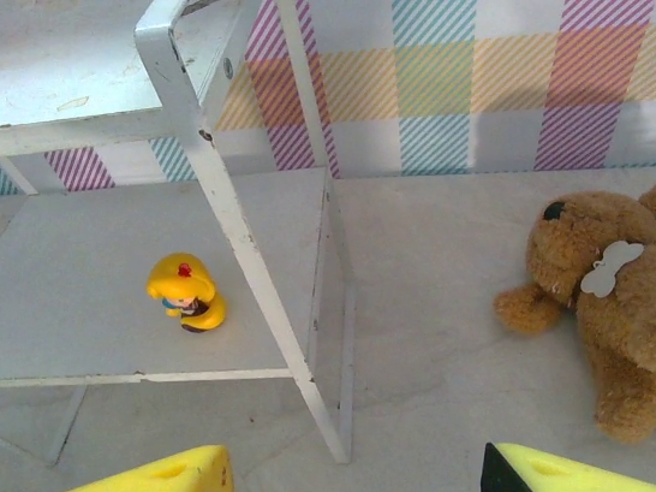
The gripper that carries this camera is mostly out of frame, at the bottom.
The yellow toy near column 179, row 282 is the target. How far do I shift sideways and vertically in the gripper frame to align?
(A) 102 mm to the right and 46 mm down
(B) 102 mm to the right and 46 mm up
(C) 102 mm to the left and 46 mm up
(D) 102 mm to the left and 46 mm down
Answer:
(D) 102 mm to the left and 46 mm down
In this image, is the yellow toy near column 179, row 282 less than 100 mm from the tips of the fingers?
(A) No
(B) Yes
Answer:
(A) No
